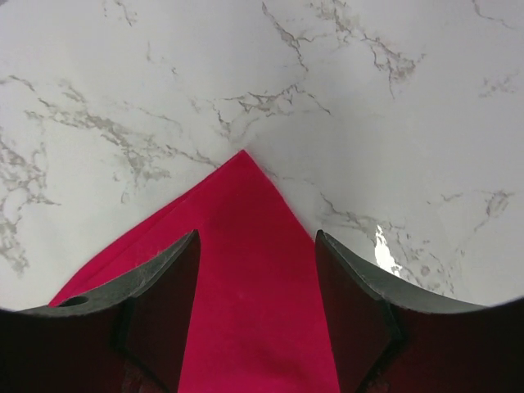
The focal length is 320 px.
Query: Please report the left/right offset of the cloth at (x=259, y=339) from the gripper. Answer in centimeters. Tell me briefly.
Result: Just about 0.1 centimeters right.
